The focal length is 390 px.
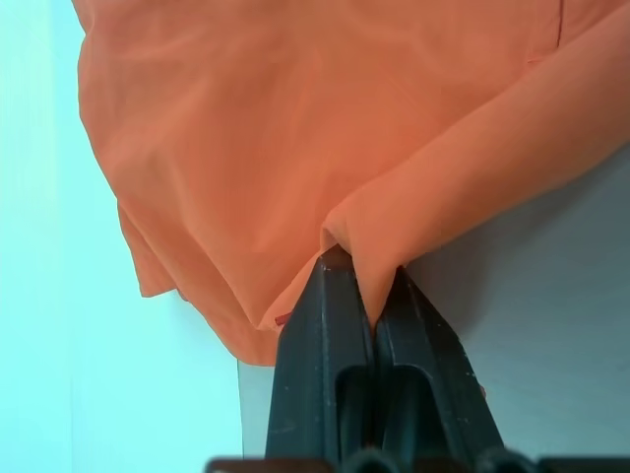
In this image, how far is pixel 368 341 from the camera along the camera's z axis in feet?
0.208

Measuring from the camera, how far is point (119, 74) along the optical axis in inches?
6.17

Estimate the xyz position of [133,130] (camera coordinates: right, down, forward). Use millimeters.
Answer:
(-73, -43, 157)

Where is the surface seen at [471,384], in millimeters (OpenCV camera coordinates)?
(25, 23, 61)

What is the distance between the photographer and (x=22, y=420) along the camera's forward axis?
0.464 meters

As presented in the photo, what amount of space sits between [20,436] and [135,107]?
507mm

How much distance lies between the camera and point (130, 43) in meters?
0.155

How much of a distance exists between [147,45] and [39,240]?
0.441 meters

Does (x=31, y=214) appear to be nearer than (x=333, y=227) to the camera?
No

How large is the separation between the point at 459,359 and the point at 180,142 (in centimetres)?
11.9

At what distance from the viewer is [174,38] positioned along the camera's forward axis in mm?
151

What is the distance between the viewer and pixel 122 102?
159mm

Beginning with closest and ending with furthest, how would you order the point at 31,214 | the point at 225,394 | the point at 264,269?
the point at 264,269, the point at 225,394, the point at 31,214

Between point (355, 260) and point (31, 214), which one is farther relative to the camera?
point (31, 214)

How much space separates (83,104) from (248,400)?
0.184 m

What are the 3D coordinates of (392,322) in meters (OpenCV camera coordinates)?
(0.013, 0.014, 0.065)

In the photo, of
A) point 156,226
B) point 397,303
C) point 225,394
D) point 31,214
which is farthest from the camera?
point 31,214

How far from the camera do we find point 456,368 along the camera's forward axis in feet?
0.203

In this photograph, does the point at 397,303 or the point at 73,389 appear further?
the point at 73,389

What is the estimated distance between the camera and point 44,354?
1.586 feet

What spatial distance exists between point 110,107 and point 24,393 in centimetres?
47.5

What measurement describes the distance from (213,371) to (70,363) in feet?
1.148

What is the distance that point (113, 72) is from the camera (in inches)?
6.18
